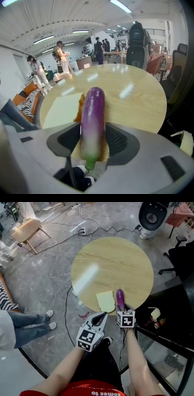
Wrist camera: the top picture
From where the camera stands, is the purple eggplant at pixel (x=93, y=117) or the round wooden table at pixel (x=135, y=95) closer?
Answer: the purple eggplant
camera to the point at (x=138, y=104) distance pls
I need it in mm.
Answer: 134mm
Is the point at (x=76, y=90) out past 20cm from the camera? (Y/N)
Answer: Y
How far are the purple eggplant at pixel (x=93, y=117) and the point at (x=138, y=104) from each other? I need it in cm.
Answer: 12.2cm
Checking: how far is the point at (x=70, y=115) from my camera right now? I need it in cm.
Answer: 12.7cm
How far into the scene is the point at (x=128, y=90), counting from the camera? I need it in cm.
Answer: 17.9cm
